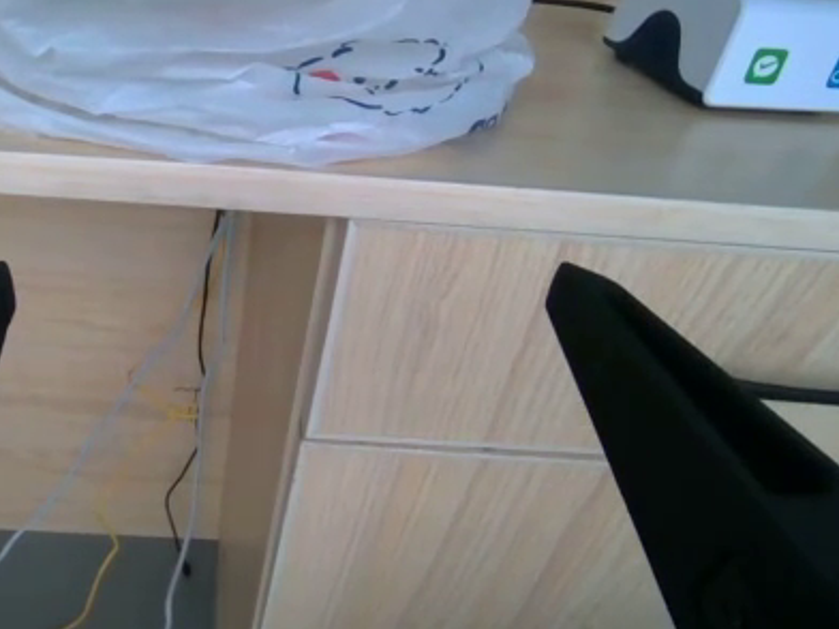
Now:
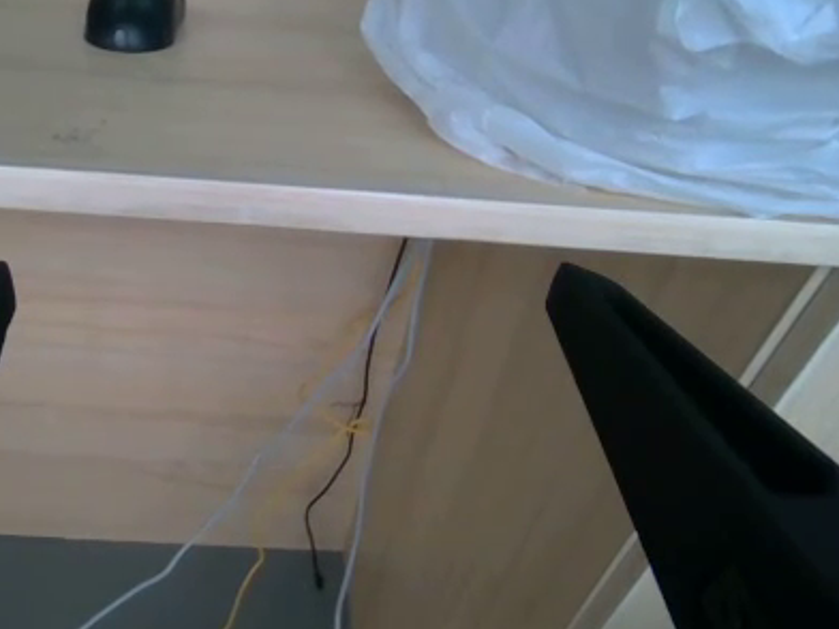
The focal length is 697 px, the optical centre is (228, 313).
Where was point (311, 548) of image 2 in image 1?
[173, 536]
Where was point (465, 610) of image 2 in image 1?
[231, 591]
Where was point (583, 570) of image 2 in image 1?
[258, 542]
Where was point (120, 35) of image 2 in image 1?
out of view
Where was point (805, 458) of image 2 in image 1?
on the gripper
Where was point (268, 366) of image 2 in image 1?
[104, 351]
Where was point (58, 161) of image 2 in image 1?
out of view
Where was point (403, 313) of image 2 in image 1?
[221, 296]
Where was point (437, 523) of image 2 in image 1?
[229, 505]
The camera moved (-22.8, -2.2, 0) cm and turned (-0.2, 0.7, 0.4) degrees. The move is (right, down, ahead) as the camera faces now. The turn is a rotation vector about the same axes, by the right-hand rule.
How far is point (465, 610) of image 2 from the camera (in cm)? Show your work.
In image 1: (231, 591)
Lens distortion: small
With the camera's turn undone = (231, 591) rotated by (0.2, -0.7, -0.4) degrees = (224, 588)
Shift in x = 224 - 465 = -241 px
Pixels from centre = 224 - 228 = -4 px
Depth = (focal length × move right - pixels from centre × move ahead) / shift = (697 × (-22.8) - (-4) × 0) / (-241) = (-15891.6 - 0) / (-241) = -15891.6 / (-241) = 65.9 cm
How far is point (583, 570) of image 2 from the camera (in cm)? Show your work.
In image 1: (258, 542)
Lens distortion: small
With the camera's turn undone = (258, 542) rotated by (0.2, -0.7, -0.4) degrees = (251, 539)
Shift in x = 251 - 583 = -332 px
Pixels from centre = 251 - 228 = 23 px
Depth = (focal length × move right - pixels from centre × move ahead) / shift = (697 × (-22.8) - 23 × 0) / (-332) = (-15891.6 - 0) / (-332) = -15891.6 / (-332) = 47.9 cm
